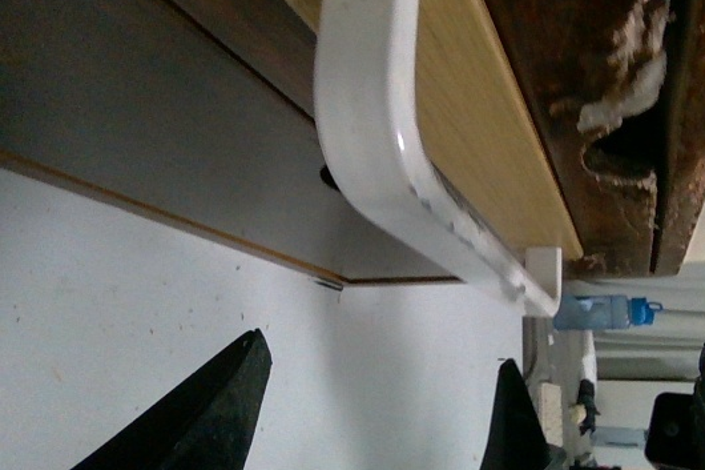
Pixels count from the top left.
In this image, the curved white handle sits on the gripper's left.
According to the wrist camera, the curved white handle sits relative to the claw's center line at 4.0cm up.
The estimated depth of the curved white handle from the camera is 7.1cm.
